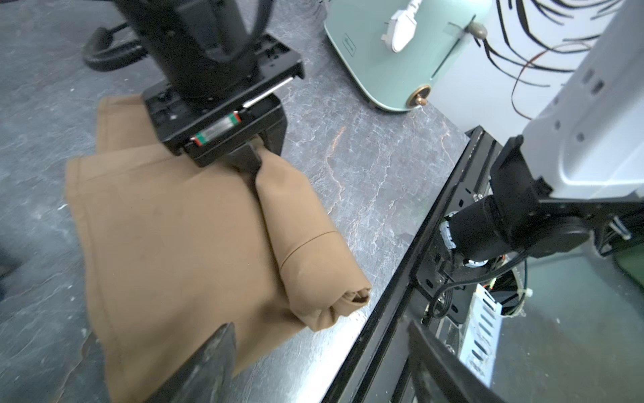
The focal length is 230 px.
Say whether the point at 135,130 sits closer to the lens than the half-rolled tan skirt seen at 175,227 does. nope
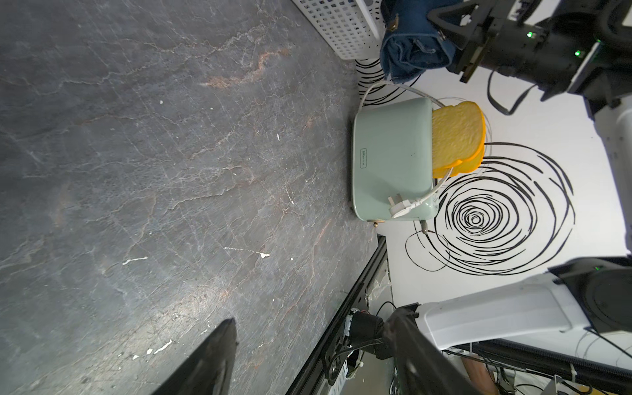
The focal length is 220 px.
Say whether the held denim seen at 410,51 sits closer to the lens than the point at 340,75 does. yep
